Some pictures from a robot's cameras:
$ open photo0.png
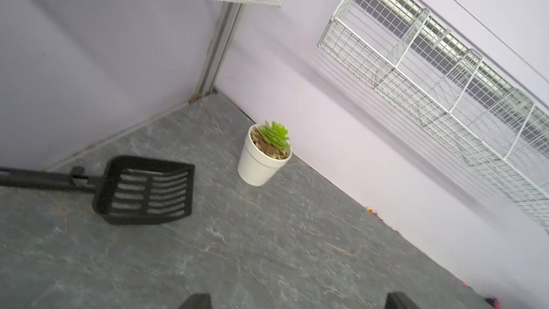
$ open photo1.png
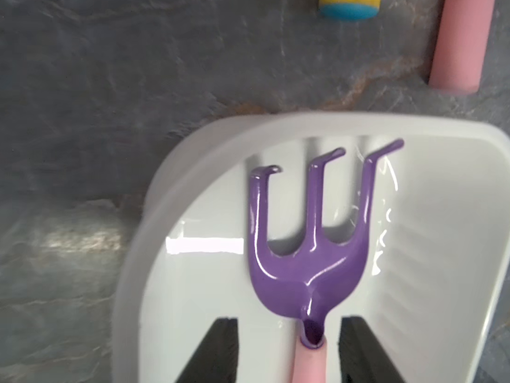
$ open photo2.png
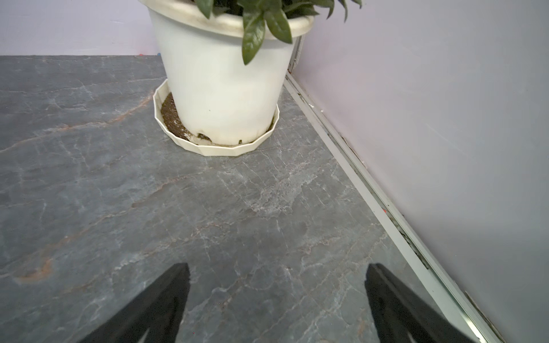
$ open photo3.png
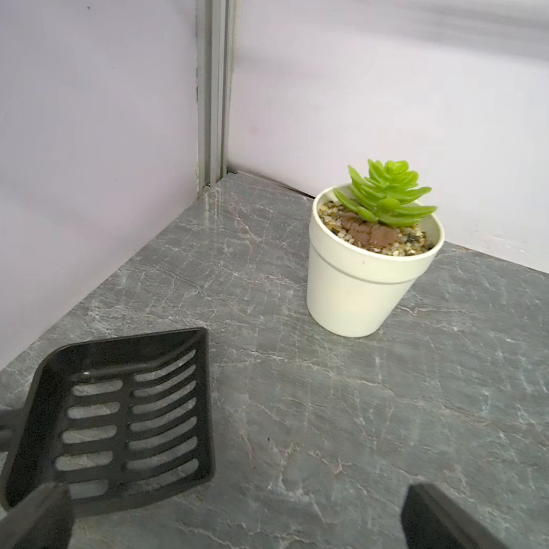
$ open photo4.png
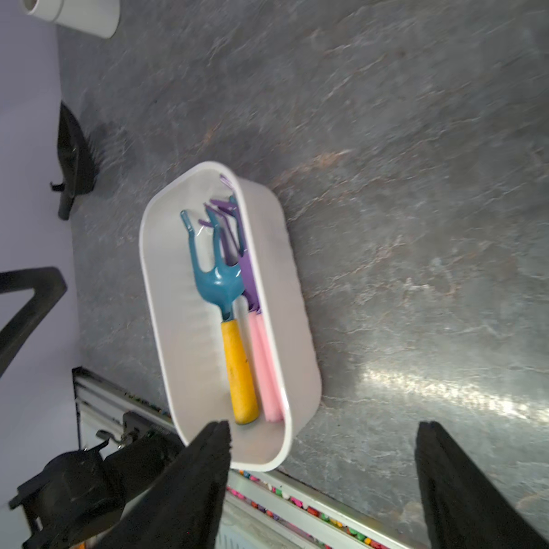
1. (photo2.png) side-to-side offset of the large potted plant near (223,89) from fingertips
left 5 cm
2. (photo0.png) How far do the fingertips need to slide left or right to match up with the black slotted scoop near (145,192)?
left 22 cm
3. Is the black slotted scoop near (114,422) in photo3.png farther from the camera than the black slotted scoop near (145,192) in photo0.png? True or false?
false
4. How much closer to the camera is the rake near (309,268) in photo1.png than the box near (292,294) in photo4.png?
11 cm
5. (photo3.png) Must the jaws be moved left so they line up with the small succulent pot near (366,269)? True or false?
false
